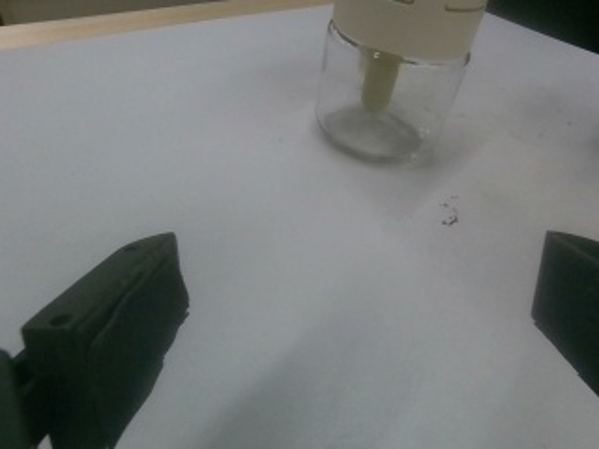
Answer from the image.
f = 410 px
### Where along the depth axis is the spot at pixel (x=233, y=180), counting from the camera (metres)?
0.225

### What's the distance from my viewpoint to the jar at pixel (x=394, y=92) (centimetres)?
21.9

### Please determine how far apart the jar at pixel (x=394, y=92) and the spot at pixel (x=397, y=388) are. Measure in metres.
0.151

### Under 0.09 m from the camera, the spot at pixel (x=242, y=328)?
No.

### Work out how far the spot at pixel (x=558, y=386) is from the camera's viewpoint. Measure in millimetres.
158

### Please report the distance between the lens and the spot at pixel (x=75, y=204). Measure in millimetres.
197

